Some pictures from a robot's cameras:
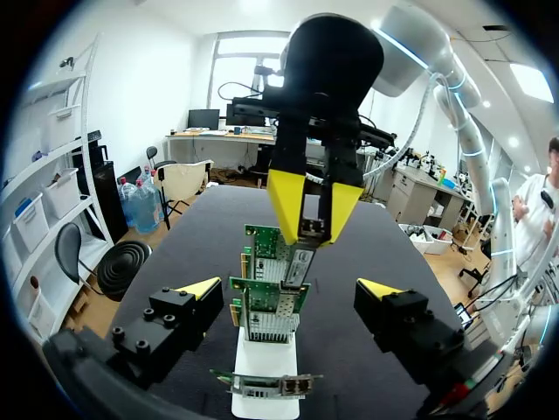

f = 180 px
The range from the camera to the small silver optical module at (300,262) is 0.12 m.
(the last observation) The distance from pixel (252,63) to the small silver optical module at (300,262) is 3.39 m.
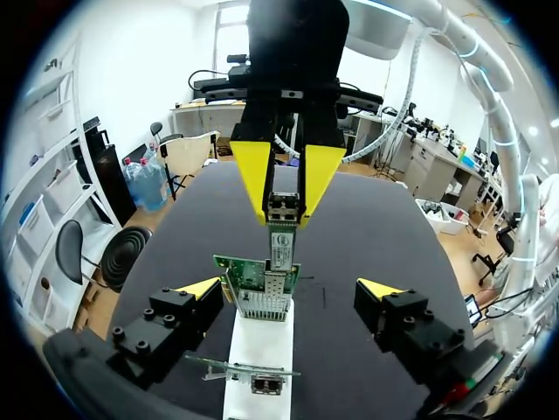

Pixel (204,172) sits 0.50 m from the camera.
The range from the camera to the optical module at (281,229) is 0.11 m.
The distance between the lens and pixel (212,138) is 1.19 m.
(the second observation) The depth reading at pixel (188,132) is 2.49 m.
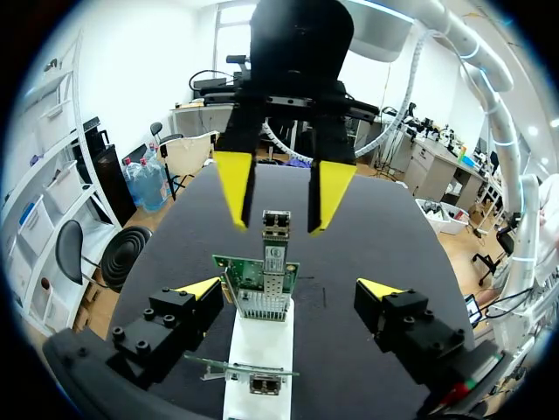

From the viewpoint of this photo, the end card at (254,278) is 0.15 m away.
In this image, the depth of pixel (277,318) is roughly 0.21 m.
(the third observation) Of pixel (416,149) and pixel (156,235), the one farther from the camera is pixel (416,149).
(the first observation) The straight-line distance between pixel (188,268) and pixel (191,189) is 1.20 m.
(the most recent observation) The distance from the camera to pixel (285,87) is 0.11 m.
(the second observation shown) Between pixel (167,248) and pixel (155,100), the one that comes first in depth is pixel (167,248).
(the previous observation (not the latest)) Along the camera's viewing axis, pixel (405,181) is 1.77 m out.
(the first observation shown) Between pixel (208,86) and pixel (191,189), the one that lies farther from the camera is pixel (208,86).
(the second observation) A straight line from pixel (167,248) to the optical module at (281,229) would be 0.30 m long.
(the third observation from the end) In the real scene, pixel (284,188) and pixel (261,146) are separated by 2.52 m, point to point.
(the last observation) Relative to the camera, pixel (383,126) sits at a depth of 2.09 m.
